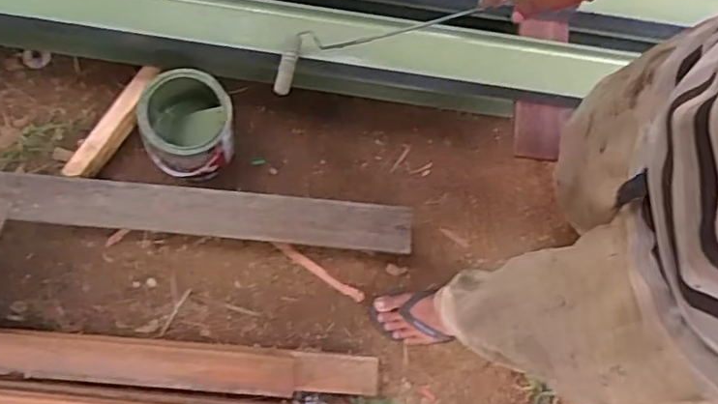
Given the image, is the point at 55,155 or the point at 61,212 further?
the point at 55,155

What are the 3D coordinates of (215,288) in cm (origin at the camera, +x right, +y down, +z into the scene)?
(-29.6, 17.8, 126.7)

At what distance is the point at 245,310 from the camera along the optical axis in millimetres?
1259

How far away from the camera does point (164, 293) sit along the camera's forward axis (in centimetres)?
125.8

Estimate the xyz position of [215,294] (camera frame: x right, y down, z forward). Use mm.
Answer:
(-296, 190, 1264)

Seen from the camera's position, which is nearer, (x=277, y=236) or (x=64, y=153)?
(x=277, y=236)

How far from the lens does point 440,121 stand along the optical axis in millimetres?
1380

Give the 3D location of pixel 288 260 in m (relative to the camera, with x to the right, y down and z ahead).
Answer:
(-0.145, 0.121, 1.270)

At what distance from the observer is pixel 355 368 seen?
3.732 ft

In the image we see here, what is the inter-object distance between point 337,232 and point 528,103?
16.79 inches

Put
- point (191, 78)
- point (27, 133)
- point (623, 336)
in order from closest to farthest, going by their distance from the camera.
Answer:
point (623, 336) → point (191, 78) → point (27, 133)

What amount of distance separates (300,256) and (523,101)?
1.754 ft

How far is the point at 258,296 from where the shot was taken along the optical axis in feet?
4.144

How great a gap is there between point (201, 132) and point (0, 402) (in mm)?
590

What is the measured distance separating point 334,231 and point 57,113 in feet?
2.175

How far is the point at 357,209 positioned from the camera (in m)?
1.200

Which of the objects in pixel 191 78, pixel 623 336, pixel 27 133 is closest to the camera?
pixel 623 336

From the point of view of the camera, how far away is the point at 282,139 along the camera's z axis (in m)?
1.340

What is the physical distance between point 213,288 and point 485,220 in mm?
590

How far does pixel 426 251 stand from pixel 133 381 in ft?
2.004

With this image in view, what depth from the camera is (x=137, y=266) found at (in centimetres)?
125.9

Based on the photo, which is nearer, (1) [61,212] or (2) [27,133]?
(1) [61,212]

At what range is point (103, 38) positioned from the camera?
3.624ft
